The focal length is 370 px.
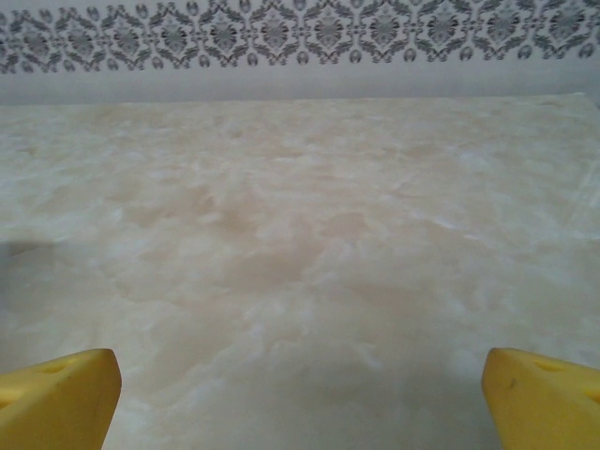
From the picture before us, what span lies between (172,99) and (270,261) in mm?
321

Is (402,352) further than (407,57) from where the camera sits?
No

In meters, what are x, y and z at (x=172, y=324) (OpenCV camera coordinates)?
(-0.076, 0.057, 0.219)

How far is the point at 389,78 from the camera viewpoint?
42.4cm

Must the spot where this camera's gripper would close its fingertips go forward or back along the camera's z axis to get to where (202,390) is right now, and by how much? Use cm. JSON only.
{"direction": "forward", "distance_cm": 9.5}

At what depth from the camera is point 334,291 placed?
0.23 metres

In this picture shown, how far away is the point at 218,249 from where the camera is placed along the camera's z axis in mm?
262

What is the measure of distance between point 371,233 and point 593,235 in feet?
0.49

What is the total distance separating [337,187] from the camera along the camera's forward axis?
0.31 m

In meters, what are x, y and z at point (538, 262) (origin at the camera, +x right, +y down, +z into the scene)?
(0.152, 0.022, 0.234)

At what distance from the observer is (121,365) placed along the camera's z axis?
0.20m

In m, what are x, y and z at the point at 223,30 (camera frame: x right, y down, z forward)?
(-0.086, -0.224, 0.414)

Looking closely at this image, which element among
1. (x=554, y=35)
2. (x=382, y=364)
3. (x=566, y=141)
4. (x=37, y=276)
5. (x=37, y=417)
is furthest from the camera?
(x=554, y=35)

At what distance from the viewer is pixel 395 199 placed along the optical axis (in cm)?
29.0

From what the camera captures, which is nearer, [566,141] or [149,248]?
[149,248]

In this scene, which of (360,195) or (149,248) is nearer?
(149,248)

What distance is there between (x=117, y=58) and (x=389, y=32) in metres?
0.32

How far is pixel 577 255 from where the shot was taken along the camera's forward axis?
0.24 m

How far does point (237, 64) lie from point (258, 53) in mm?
29

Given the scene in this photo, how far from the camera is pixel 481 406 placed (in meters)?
0.17

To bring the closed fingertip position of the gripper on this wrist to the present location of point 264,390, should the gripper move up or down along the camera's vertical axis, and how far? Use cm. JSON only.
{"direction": "down", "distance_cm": 4.7}

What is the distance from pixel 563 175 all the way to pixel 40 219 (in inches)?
16.96

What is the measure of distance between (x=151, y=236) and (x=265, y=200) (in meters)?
0.09

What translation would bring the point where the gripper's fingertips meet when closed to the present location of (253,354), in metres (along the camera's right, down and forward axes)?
(-0.026, 0.033, 0.108)

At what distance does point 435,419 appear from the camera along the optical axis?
0.558ft

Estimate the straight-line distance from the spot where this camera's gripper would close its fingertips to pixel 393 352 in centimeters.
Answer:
11.8

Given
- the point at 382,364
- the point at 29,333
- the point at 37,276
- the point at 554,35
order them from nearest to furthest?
the point at 382,364
the point at 29,333
the point at 37,276
the point at 554,35
